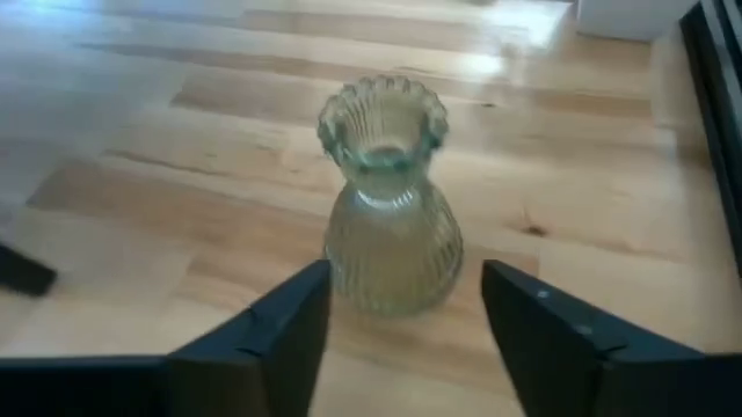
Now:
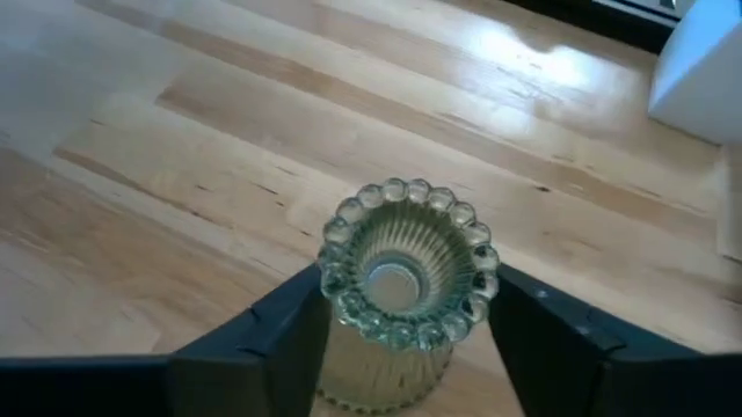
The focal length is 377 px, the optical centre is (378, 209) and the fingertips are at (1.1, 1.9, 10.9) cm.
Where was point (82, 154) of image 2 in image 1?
[122, 150]
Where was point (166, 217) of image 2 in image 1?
[187, 179]
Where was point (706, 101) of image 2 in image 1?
[618, 4]
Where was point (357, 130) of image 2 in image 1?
[329, 92]
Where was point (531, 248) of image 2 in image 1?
[484, 149]
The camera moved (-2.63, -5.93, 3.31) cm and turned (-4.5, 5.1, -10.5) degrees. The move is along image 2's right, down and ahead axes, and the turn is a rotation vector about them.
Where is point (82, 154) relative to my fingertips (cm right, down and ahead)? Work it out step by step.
In image 1: (122, 150)
Lens distortion: small
Without the rotation = (122, 150) rotated by (4.5, -5.1, 10.5) degrees = (83, 61)
Parallax in y = 61 − 154 = -93 px
Pixels from centre = 61 − 209 = -148 px
Depth = (focal length × move down − pixels from centre × move ahead) / parallax = (377 × (-5.93) − (-148) × 3.31) / (-93) = (-2235.61 − (-489.88)) / (-93) = -1745.73 / (-93) = 18.8 cm
Right of the camera ≈ -15.0 cm
Down from the camera ≈ -2.8 cm
Offset = (right, down, depth) − fingertips = (-15.0, -2.8, 18.8) − (1.1, 1.9, 10.9) = (-16.1, -4.7, 7.9) cm
Between the fingers? no
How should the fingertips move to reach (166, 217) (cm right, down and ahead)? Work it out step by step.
In image 1: (187, 179)
Lens distortion: small
Without the rotation = (187, 179) rotated by (4.5, -5.1, 10.5) degrees = (152, 107)
Parallax in y = 107 − 217 = -110 px
Pixels from centre = 107 − 209 = -102 px
Depth = (focal length × move down − pixels from centre × move ahead) / parallax = (377 × (-5.93) − (-102) × 3.31) / (-110) = (-2235.61 − (-337.62)) / (-110) = -1897.99 / (-110) = 17.3 cm
Right of the camera = (x − centre x) × depth / focal length = (166 − 378) × 17.3 / 377 = -9.7 cm
Down from the camera = (y − centre y) × depth / focal length = (217 − 209) × 17.3 / 377 = 0.4 cm
Offset = (right, down, depth) − fingertips = (-9.7, 0.4, 17.3) − (1.1, 1.9, 10.9) = (-10.8, -1.5, 6.4) cm
Between the fingers? no
